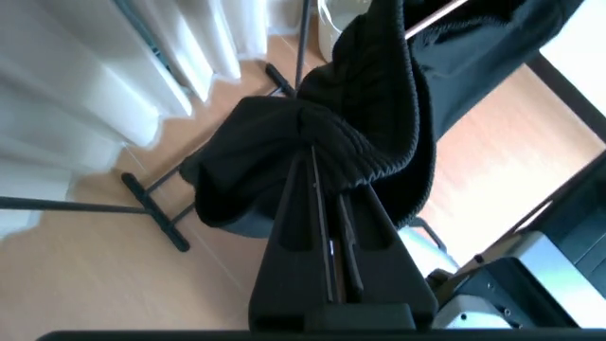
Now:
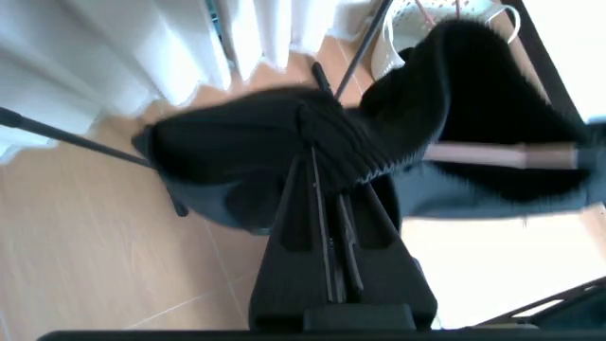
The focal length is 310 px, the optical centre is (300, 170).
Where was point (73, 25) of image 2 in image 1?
[15, 95]
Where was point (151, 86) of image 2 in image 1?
[115, 135]
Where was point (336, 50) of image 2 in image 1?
[283, 46]
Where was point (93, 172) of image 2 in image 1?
[83, 236]
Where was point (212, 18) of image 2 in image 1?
[154, 52]
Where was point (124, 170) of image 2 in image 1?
[113, 225]
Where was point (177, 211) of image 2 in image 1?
[178, 247]
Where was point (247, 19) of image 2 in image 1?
[189, 44]
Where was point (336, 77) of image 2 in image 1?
[290, 71]
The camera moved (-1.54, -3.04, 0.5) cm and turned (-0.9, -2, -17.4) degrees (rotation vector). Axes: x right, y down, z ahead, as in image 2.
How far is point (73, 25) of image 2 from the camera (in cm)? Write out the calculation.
In image 1: (15, 95)
Lens distortion: small
Corrected for the turn = (15, 95) rotated by (0.9, 2, 17.4) degrees = (68, 14)
Parallax in y = 14 - 25 = -11 px
Pixels from centre = 14 - 170 = -156 px
Depth = (focal length * move down - pixels from centre * move ahead) / parallax = (310 * (-3.04) - (-156) * 0.5) / (-11) = (-942.4 - (-78)) / (-11) = -864.4 / (-11) = 78.6 cm
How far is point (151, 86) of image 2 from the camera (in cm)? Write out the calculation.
In image 1: (115, 135)
Lens distortion: small
Corrected for the turn = (115, 135) rotated by (0.9, 2, 17.4) degrees = (148, 80)
Parallax in y = 80 - 86 = -6 px, too small to triangulate
Estimated depth ~ 116.1 cm
